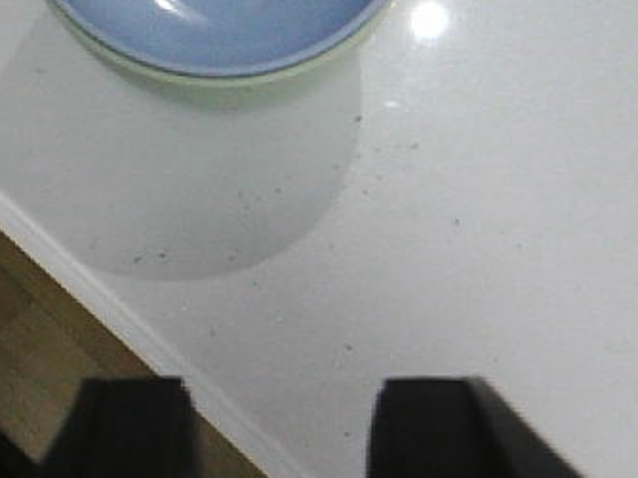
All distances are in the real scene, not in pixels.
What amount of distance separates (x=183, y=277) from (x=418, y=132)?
10.3cm

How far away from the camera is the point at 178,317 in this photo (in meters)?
0.326

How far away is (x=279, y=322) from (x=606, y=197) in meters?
0.128

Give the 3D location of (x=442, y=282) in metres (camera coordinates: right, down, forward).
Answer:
(0.044, 0.015, 0.336)

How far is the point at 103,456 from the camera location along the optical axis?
92 millimetres

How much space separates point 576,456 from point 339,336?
0.284ft

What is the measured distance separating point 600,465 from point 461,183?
10.6 cm

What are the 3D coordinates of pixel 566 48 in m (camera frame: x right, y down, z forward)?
(0.095, -0.074, 0.368)

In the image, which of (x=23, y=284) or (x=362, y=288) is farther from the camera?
(x=23, y=284)

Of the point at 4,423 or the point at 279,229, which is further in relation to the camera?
the point at 4,423

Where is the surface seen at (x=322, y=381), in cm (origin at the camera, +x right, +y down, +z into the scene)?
(0.1, 4.9, 32.2)

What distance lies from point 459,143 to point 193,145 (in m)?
0.099

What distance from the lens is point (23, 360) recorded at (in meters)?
1.097

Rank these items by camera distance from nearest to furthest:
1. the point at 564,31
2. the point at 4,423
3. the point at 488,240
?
the point at 488,240 < the point at 564,31 < the point at 4,423

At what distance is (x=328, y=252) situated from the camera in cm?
33.6

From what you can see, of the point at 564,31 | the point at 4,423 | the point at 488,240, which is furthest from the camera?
the point at 4,423

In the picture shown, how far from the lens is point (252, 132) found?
13.71 inches

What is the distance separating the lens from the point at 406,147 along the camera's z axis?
0.350 metres

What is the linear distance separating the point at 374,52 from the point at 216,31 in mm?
63

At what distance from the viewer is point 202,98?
0.349m

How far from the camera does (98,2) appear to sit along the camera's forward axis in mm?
324

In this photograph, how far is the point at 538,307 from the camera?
33.6cm
